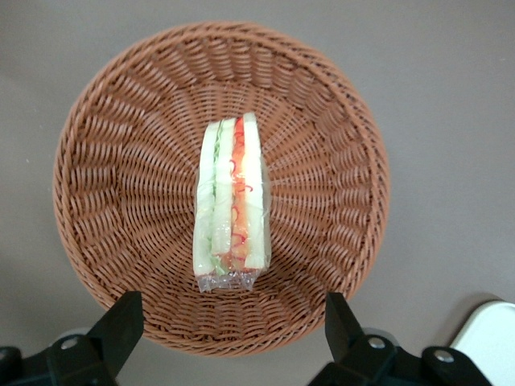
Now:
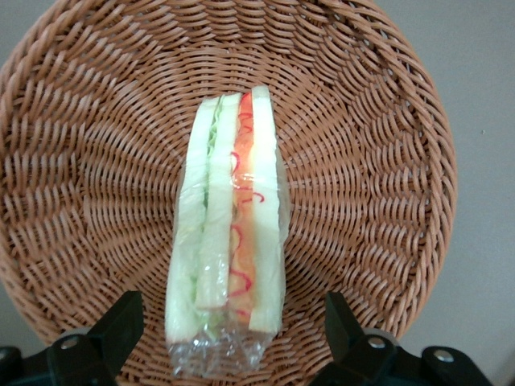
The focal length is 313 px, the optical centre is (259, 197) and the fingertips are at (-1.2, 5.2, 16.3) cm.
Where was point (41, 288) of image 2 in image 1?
[95, 264]
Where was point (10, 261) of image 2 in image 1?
[75, 244]
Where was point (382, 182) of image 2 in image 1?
[342, 178]
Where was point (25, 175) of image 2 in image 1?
[83, 183]
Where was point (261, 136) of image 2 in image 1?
[250, 148]
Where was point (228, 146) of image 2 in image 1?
[227, 156]
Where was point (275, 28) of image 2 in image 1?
[258, 71]
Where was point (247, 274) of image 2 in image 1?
[242, 234]
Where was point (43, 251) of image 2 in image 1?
[96, 238]
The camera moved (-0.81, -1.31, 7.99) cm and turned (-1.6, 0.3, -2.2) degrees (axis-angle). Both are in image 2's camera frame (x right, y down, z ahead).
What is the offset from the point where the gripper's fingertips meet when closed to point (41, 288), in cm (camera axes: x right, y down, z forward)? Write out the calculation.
Same point in image 1: (95, 264)
Lens distortion: small
Corrected for the turn = (95, 264) rotated by (1.6, -0.3, 2.2) degrees = (91, 249)
Shift in x = 91 - 41 = 50 px
Pixels from centre = 91 - 259 = -168 px
Depth = (focal length * move right - pixels from centre * move ahead) / shift = (313 * (-0.81) - (-168) * 7.99) / 50 = (-253.53 - (-1342.32)) / 50 = 1088.79 / 50 = 21.8 cm
Right of the camera = (x - centre x) * depth / focal length = (41 - 259) * 21.8 / 313 = -15.2 cm
Down from the camera = (y - centre y) * depth / focal length = (288 - 197) * 21.8 / 313 = 6.3 cm
From the fingertips = (right, down, depth) - fingertips = (-15.2, 6.3, 21.8) - (-1.2, 5.2, 16.3) = (-14.0, 1.1, 5.5) cm
If I closed now, would that point be between the fingertips? no
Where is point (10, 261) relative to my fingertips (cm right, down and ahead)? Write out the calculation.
Same point in image 1: (75, 244)
Lens distortion: small
Corrected for the turn = (75, 244) rotated by (1.6, -0.3, 2.2) degrees = (72, 228)
Shift in x = 72 - 10 = 62 px
Pixels from centre = 72 - 259 = -187 px
Depth = (focal length * move right - pixels from centre * move ahead) / shift = (313 * (-0.81) - (-187) * 7.99) / 62 = (-253.53 - (-1494.13)) / 62 = 1240.6 / 62 = 20.0 cm
Right of the camera ~ -16.1 cm
Down from the camera ~ 4.2 cm
From the fingertips = (right, down, depth) - fingertips = (-16.1, 4.2, 20.0) - (-1.2, 5.2, 16.3) = (-14.9, -1.0, 3.7) cm
If I closed now, would that point be between the fingertips? no
